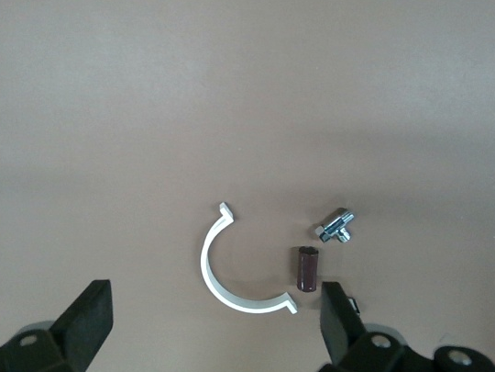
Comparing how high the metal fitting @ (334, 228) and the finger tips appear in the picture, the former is higher.
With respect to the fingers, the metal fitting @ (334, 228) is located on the right.
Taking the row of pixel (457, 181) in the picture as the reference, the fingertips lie below it.
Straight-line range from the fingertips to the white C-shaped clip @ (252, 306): 41.2 cm.
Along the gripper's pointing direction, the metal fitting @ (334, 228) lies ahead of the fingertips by 34.7 cm.
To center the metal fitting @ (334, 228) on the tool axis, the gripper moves 14.8 cm to the right and 5.6 cm down.
